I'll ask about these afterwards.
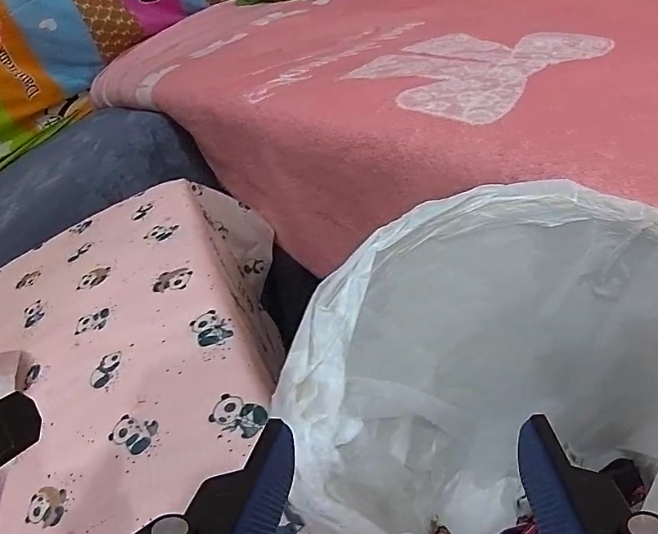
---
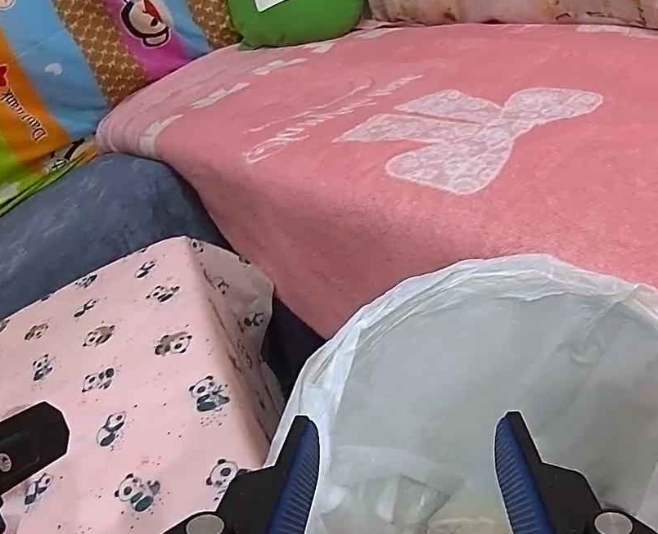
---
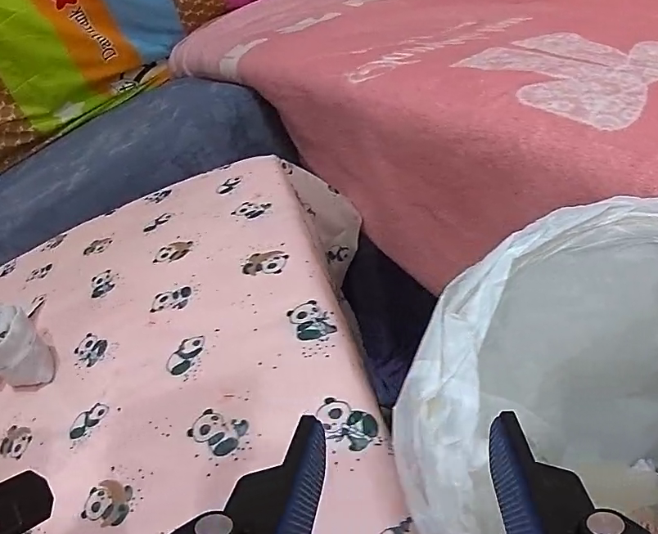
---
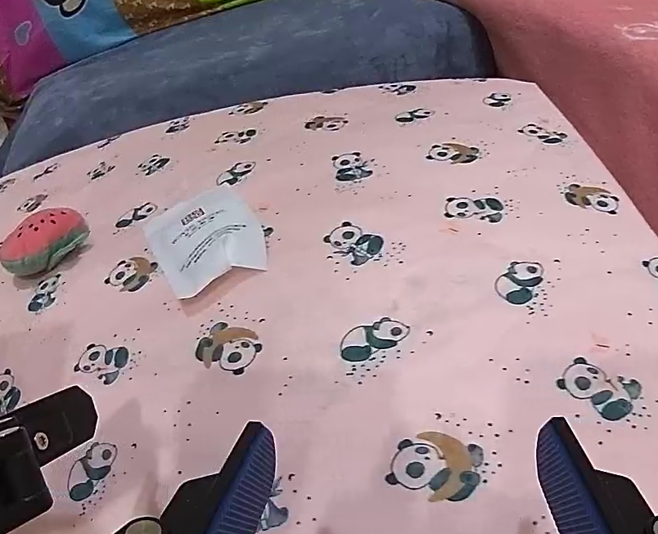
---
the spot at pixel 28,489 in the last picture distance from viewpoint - 0.09 m.
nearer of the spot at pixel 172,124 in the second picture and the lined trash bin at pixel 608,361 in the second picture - The lined trash bin at pixel 608,361 in the second picture.
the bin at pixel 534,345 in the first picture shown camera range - 0.36 m.
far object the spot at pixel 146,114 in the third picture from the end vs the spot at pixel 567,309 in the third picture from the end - The spot at pixel 146,114 in the third picture from the end.
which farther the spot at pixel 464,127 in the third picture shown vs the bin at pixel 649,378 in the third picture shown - The spot at pixel 464,127 in the third picture shown.
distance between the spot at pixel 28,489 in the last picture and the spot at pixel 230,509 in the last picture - 0.05 m.
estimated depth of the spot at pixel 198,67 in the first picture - 0.77 m.
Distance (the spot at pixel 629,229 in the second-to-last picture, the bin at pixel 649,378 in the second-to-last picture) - 0.13 m.
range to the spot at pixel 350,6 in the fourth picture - 0.78 m.
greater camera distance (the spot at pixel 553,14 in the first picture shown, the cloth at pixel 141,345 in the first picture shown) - The spot at pixel 553,14 in the first picture shown.
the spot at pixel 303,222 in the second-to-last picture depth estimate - 0.42 m.
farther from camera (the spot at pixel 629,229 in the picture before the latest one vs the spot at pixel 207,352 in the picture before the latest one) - The spot at pixel 207,352 in the picture before the latest one.
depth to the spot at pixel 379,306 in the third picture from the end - 0.32 m.
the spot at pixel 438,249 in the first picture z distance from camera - 0.32 m.
